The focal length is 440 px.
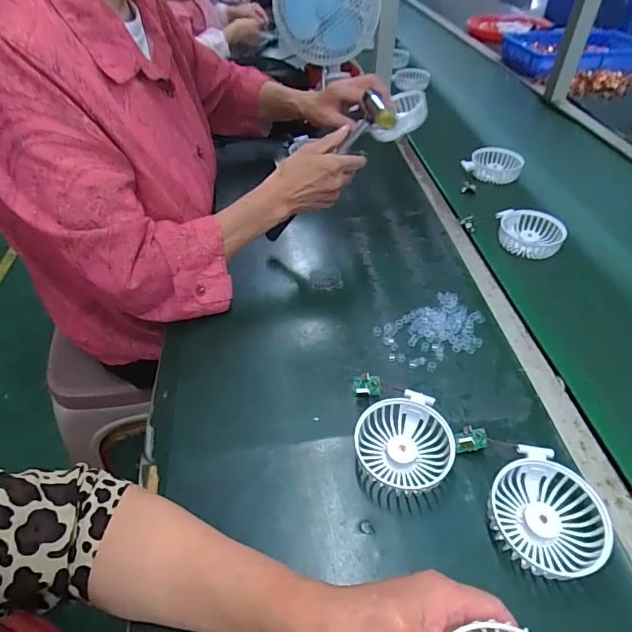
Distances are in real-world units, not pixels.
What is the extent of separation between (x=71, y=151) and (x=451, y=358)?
1.497 feet

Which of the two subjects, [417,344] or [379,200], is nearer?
[417,344]

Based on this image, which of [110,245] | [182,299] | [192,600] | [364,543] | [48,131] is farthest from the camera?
[182,299]

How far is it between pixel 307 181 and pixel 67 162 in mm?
262

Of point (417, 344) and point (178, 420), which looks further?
point (417, 344)

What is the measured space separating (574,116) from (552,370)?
30.75 inches

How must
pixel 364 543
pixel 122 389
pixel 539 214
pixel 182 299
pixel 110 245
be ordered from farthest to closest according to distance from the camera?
pixel 122 389 > pixel 539 214 > pixel 182 299 > pixel 110 245 > pixel 364 543

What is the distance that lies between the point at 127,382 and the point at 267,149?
51.8cm

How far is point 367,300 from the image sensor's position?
1.915 feet

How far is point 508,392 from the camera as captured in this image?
472 millimetres

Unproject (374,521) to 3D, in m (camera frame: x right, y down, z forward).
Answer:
(0.052, 0.181, 0.388)

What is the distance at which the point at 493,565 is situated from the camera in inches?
14.27

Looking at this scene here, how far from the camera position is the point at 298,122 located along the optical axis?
790 millimetres

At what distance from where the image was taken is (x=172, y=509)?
1.141 feet

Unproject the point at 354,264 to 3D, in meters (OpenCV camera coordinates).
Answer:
(0.055, -0.073, 0.628)

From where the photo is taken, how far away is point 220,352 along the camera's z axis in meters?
0.534

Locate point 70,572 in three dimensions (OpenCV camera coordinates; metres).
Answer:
(-0.177, 0.185, 0.318)

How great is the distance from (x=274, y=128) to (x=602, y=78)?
0.838m

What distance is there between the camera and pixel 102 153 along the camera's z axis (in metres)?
0.456

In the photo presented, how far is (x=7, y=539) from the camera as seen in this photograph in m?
0.283

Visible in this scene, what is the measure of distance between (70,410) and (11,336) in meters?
0.947

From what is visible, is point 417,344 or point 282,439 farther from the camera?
point 417,344

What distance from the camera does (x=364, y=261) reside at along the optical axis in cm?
63.4
